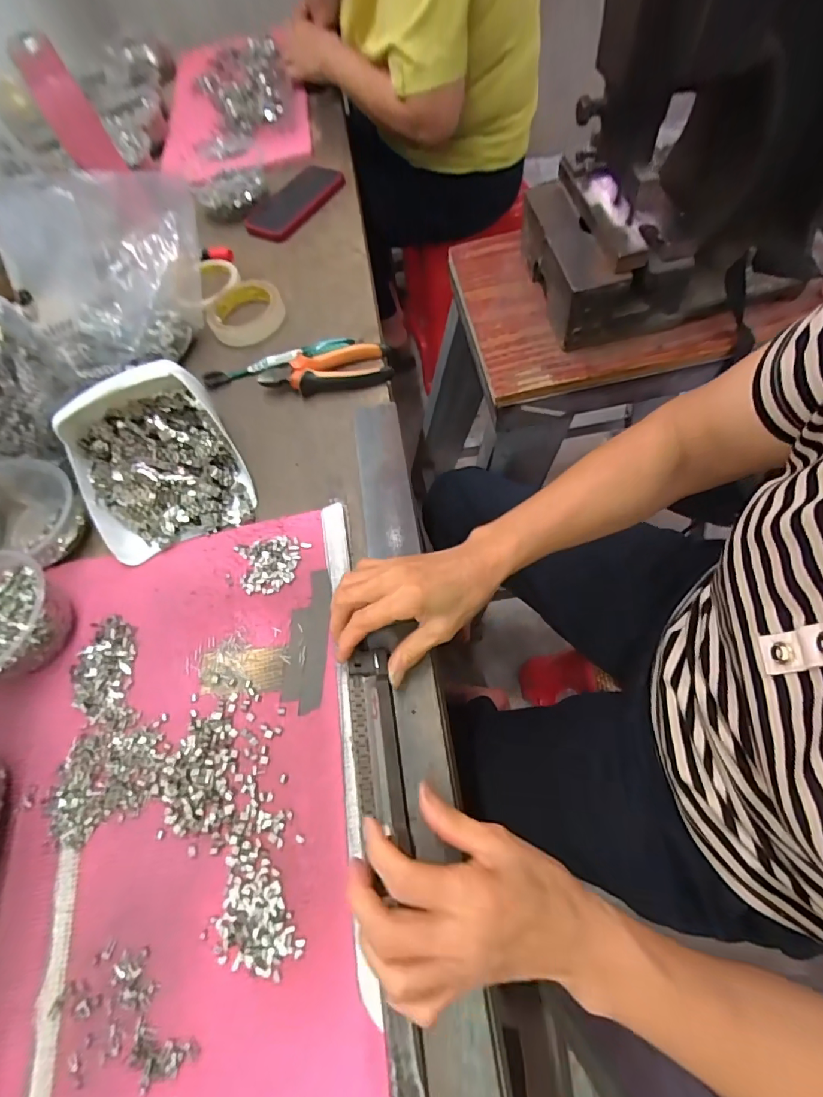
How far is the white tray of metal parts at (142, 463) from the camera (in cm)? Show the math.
Edges: (118, 374), (189, 539)
Actual size across the view ≈ 18.1 cm
Size in the image = √((189 - 118)² + (539 - 374)²) = 180 px
Focal length ≈ 470 px
Depth = focal length · actual size / size in the image = 470 · 18.1 / 180 = 47.3 cm
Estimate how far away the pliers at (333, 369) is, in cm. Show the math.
Edges: (257, 381), (387, 360)
Actual size across the view ≈ 15.4 cm
Size in the image = √((387 - 257)² + (381 - 360)²) = 132 px
Depth = focal length · actual size / size in the image = 470 · 15.4 / 132 = 54.8 cm
